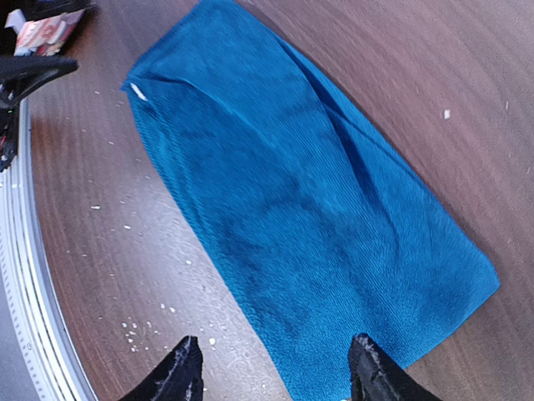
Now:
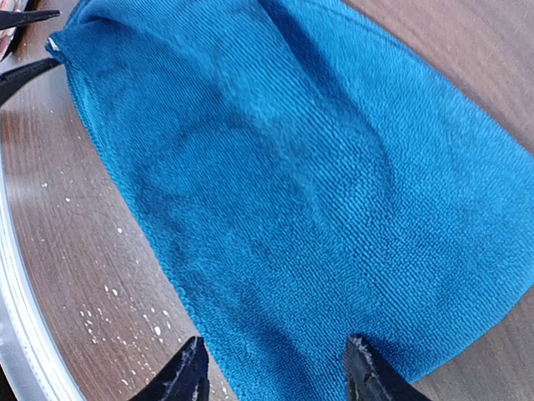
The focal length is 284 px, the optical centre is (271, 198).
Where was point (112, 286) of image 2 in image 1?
[169, 305]
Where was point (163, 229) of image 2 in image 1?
[242, 267]
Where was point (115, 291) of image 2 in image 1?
[172, 309]
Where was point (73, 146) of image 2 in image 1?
[140, 183]
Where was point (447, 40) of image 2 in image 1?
[440, 170]
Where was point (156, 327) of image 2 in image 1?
[211, 339]
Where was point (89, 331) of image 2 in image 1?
[130, 340]
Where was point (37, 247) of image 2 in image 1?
[75, 260]
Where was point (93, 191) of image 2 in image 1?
[161, 227]
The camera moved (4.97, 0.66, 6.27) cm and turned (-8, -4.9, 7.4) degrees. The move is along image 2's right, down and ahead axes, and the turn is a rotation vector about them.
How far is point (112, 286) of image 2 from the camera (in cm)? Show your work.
In image 1: (169, 305)
Lens distortion: too large to triangulate
Depth ≈ 15.5 cm
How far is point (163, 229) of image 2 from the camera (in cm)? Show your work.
In image 1: (242, 267)
Lens distortion: small
Without the rotation = (242, 267) rotated by (8, 4.9, -7.4) degrees = (273, 228)
Shift in x = 273 − 163 = 110 px
Pixels from centre = 273 − 271 = 2 px
Depth = (focal length × move right − pixels from centre × move ahead) ÷ shift = (284 × 4.97 − 2 × 6.27) ÷ 110 = (1411.48 − 12.54) ÷ 110 = 1398.94 ÷ 110 = 12.7 cm
